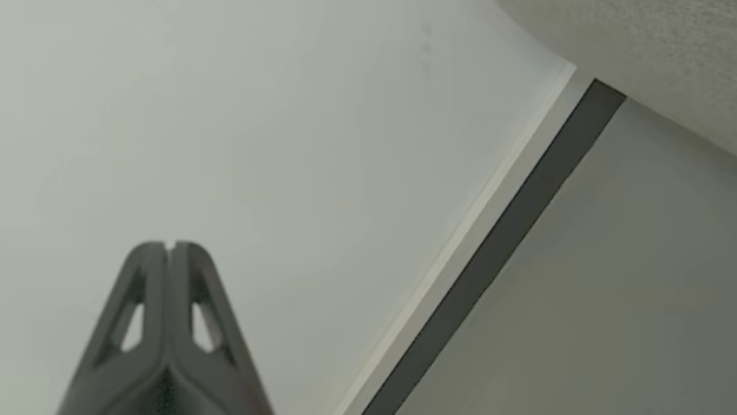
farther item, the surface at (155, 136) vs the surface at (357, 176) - the surface at (357, 176)
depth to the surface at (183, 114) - 57.6cm
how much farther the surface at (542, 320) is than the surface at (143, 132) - 15.5cm
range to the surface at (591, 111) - 71.3cm
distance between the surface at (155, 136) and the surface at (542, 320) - 41.8cm
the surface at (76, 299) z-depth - 62.8cm
